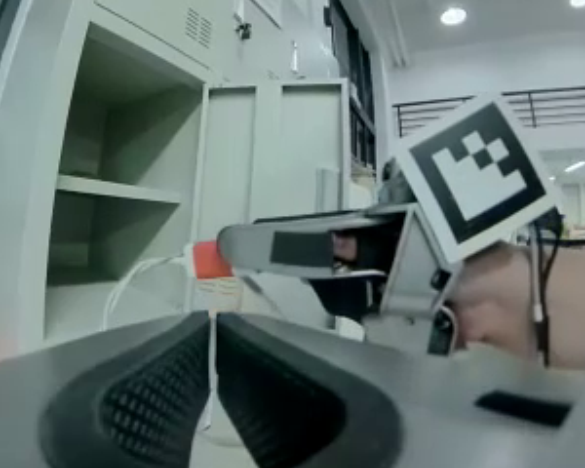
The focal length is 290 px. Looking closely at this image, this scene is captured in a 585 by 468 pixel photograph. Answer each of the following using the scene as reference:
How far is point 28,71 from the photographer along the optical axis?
0.955 ft

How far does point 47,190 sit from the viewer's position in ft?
0.841

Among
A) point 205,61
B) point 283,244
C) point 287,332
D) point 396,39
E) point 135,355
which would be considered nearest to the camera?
point 135,355

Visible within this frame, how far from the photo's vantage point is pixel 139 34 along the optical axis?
329mm

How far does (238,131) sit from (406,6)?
6102mm

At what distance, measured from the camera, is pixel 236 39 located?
0.545 metres

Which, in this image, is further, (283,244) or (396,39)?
(396,39)

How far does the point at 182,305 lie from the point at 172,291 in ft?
0.117

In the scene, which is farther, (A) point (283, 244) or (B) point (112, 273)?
(B) point (112, 273)

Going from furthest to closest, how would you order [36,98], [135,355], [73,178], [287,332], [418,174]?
[73,178] → [36,98] → [418,174] → [287,332] → [135,355]

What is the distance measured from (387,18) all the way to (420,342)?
6.506 metres

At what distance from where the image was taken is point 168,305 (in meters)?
0.529

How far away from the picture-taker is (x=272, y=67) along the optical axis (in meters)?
0.687

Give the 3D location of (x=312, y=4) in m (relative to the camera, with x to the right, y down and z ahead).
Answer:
(0.299, -2.040, 2.217)

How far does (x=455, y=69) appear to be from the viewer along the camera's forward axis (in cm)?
550.4

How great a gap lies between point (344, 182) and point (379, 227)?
32.1cm

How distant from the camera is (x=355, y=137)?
4.593 metres

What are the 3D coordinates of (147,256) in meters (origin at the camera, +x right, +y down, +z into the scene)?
(-0.299, 0.057, 0.573)

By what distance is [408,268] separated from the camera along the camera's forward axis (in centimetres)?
15.0

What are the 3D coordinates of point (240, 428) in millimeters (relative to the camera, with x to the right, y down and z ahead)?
(-16, 74, 106)

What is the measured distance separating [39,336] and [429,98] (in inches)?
277.40

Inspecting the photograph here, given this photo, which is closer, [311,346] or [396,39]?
[311,346]

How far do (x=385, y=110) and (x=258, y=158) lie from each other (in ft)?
19.895
